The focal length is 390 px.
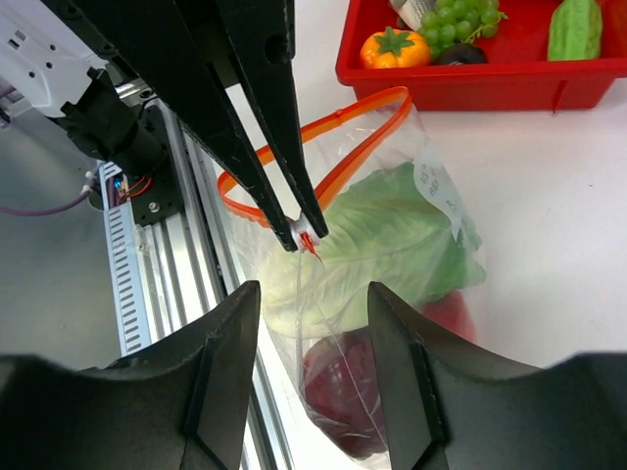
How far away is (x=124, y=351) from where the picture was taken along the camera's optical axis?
44.4 centimetres

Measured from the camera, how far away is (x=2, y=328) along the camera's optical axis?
0.51m

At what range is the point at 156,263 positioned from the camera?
1.575ft

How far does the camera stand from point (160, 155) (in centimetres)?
52.4

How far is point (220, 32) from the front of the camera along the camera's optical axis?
11.8 cm

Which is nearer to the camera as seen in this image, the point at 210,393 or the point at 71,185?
the point at 210,393

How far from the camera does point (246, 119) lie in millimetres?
547

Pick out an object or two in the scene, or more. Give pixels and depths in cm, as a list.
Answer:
- green-white cabbage (387, 246): 25.5 cm
- cucumber (574, 29): 39.7 cm

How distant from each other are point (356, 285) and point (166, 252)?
313 millimetres

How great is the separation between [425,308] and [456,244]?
5.0 cm

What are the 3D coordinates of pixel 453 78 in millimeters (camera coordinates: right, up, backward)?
(137, 162, -386)

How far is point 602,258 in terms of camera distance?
35.6 cm

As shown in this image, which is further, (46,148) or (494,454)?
(46,148)

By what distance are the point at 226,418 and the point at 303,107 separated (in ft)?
1.57

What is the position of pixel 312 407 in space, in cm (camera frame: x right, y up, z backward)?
(-0.4, -11.3, -25.7)

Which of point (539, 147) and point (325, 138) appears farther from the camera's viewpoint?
point (325, 138)

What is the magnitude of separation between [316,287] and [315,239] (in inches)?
4.07

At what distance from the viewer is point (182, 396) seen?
6.4 centimetres
